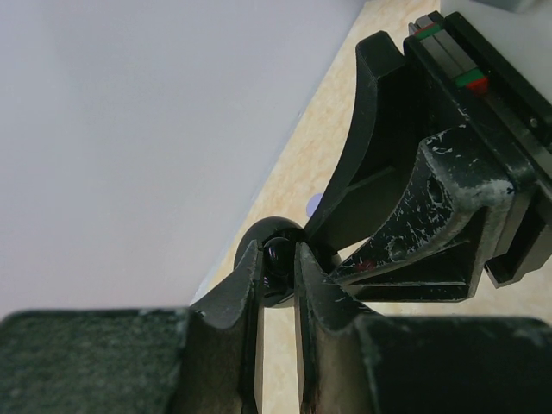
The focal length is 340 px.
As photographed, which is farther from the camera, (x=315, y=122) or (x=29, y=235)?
(x=315, y=122)

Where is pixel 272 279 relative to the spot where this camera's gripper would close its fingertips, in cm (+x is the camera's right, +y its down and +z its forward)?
(-0.4, 1.5, 1.1)

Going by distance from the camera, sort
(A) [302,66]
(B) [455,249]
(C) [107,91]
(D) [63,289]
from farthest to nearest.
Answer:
(A) [302,66] → (D) [63,289] → (C) [107,91] → (B) [455,249]

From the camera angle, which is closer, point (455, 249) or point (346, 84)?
point (455, 249)

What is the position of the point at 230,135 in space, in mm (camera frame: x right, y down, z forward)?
(-102, -148, 695)

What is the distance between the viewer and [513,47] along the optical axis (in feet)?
0.260

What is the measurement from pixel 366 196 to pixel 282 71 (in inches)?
24.83

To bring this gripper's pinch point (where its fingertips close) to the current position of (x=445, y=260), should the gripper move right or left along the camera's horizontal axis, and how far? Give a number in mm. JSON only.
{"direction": "right", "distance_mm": 67}

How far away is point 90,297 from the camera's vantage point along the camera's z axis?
64.9 cm

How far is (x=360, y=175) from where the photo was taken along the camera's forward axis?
138 mm

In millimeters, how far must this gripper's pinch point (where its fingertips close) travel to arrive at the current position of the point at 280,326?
422

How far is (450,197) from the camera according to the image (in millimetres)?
80

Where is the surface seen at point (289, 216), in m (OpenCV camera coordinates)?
(0.017, 0.018, 0.636)

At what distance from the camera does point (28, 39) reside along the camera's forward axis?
49.0cm

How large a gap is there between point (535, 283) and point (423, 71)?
0.319 metres

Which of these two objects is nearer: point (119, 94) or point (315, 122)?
point (119, 94)

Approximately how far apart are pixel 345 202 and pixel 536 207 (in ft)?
0.242

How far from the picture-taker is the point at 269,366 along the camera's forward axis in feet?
1.697

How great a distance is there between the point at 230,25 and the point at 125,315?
2.287ft

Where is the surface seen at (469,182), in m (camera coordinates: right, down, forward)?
(0.042, -0.006, 0.074)

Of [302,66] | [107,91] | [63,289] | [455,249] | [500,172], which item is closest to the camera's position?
[500,172]

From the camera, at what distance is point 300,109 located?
75.6cm

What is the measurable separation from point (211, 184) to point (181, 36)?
0.280 m

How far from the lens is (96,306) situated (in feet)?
2.164

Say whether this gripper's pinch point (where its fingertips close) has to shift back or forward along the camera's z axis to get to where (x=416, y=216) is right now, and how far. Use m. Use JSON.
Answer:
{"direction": "back", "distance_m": 0.048}

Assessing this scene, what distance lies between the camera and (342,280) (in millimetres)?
142

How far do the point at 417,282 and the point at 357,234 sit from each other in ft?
0.139
